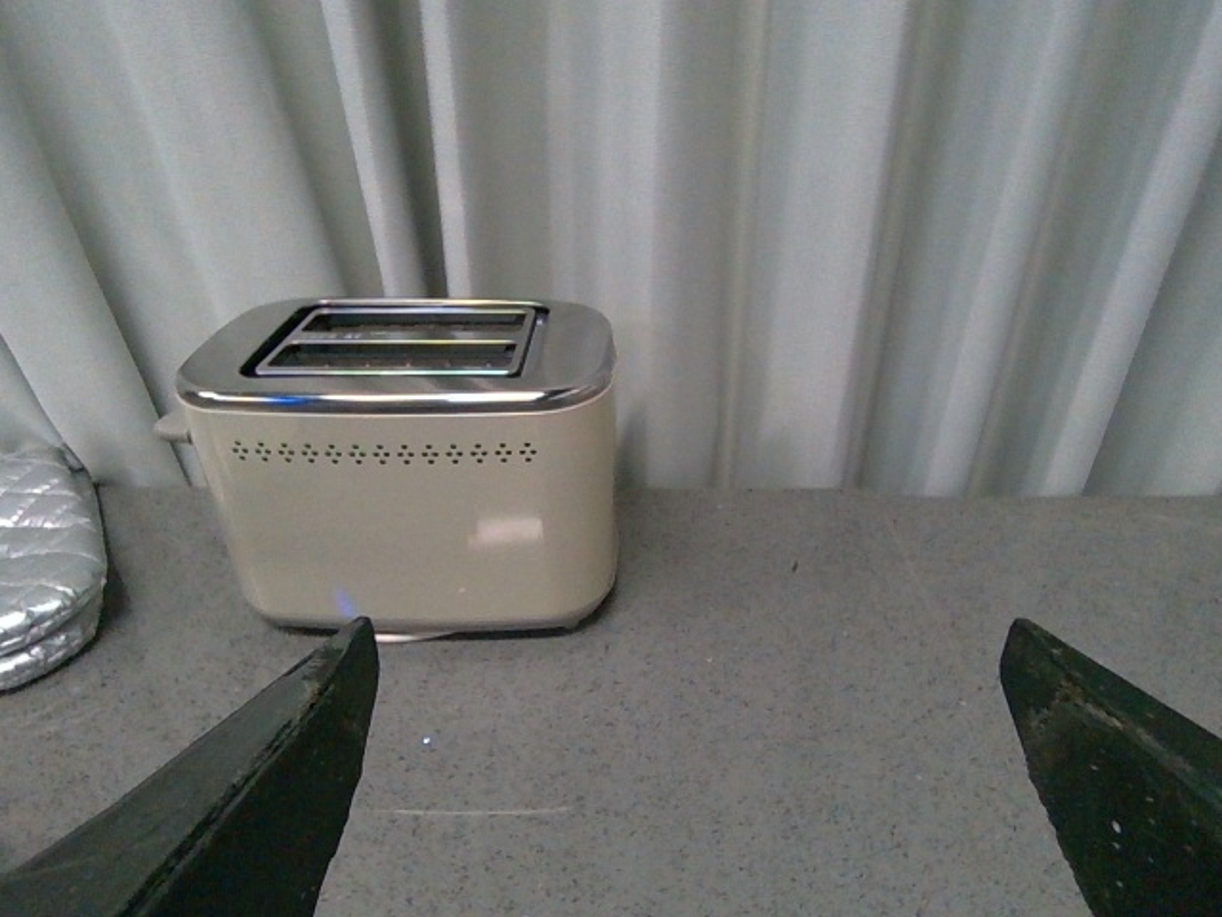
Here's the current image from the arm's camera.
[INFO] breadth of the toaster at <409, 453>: 0.236 m
